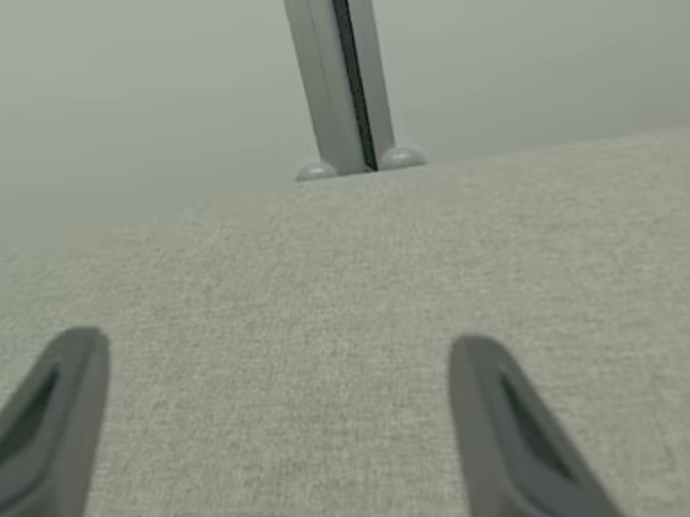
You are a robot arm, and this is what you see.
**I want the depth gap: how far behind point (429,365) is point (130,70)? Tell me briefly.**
Depth difference is 417 millimeters.

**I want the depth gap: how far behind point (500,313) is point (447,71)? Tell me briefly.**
Depth difference is 386 millimeters.

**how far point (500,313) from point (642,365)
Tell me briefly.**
It comes to 50 millimeters.

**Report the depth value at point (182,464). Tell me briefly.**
Roughly 250 millimeters.

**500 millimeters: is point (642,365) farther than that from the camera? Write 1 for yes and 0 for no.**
0

